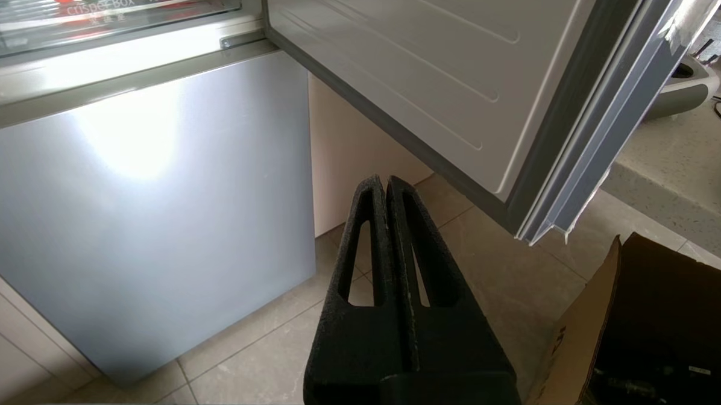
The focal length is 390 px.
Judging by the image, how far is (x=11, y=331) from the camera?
79.8 cm

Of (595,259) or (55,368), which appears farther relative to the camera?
(595,259)

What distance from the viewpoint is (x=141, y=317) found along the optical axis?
89.0 centimetres

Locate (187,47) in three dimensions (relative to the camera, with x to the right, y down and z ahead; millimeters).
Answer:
(-302, -270, 674)

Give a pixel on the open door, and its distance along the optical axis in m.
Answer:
[447,60], 0.410 m

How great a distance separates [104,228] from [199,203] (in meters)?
0.174

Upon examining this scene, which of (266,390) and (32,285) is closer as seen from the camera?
(32,285)

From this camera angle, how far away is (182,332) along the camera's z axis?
3.338 ft

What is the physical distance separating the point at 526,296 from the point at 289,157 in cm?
87.3

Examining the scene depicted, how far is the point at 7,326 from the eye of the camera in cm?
78.5

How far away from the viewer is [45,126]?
0.552 metres

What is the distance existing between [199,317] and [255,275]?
176mm

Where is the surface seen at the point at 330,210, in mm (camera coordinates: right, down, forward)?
(-98, 26, 1251)

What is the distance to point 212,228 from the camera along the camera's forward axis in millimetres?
864

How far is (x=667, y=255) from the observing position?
0.903m

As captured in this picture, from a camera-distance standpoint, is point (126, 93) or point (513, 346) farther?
point (513, 346)

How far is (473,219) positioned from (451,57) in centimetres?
114.6

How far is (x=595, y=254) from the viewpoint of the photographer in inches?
54.31

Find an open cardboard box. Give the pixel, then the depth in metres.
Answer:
(639, 331), 1.015 metres
